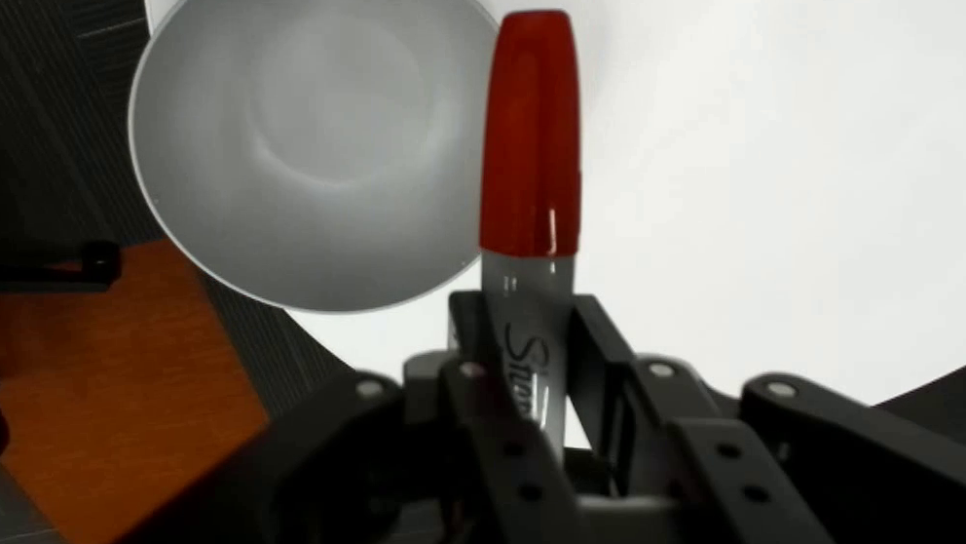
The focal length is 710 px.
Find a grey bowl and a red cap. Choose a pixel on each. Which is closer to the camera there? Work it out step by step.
Grey bowl: at (306, 117), depth ≈ 36.6 cm
Red cap: at (531, 156), depth ≈ 15.0 cm
Comparison: 15.0 < 36.6
Closer to the camera: red cap
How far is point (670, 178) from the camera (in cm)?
40.4
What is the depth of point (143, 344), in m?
1.397
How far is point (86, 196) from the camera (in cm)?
122.5
